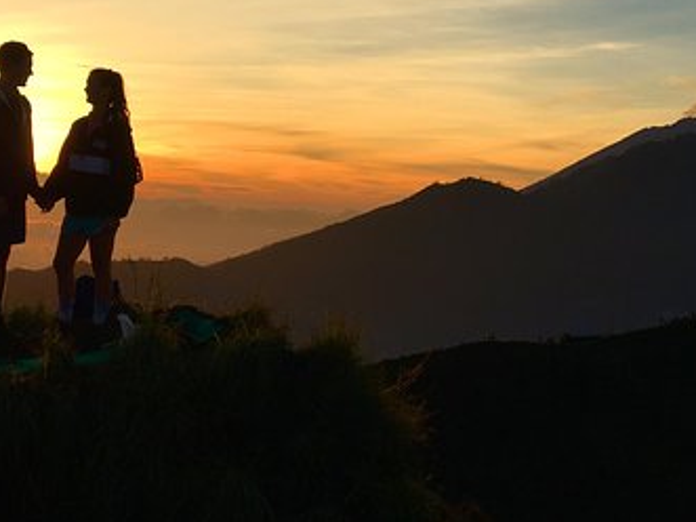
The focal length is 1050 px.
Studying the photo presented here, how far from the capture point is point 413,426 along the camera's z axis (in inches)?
268

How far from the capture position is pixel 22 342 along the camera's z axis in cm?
860

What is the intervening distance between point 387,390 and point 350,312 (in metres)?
0.77

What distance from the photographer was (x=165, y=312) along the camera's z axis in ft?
25.7

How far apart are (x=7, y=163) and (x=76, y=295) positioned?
1237 millimetres

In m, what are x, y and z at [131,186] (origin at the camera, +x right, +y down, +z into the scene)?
(-1.83, -0.63, 8.95)

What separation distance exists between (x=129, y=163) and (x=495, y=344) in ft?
29.5

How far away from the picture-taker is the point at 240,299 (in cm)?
912

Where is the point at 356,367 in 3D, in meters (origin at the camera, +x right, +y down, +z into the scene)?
(0.06, 0.70, 6.96)

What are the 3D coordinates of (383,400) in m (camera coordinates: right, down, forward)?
(0.23, 0.91, 6.84)

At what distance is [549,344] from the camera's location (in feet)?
54.2

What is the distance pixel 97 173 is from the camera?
8.68m

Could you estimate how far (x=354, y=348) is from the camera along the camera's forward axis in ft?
23.2

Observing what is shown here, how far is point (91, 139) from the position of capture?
8.66 metres

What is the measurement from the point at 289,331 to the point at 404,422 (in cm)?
113

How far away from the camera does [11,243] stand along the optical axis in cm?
855
